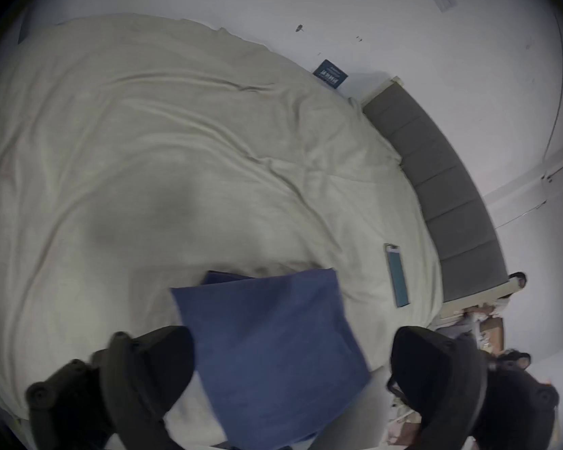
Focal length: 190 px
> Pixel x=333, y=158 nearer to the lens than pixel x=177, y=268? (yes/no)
No
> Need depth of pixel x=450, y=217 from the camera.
Around 53.8 cm
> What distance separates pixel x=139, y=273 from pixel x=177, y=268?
Around 4.2 cm
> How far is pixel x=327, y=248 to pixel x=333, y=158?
Around 24.2 cm
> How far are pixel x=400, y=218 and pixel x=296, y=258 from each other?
Around 44.6 cm
